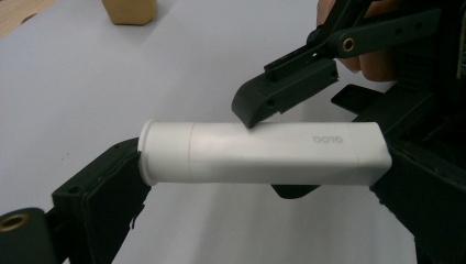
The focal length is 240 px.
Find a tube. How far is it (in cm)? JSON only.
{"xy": [264, 153], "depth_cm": 7.7}
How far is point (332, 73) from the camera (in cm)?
9.3
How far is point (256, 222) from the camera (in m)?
0.206
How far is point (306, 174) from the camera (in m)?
0.080
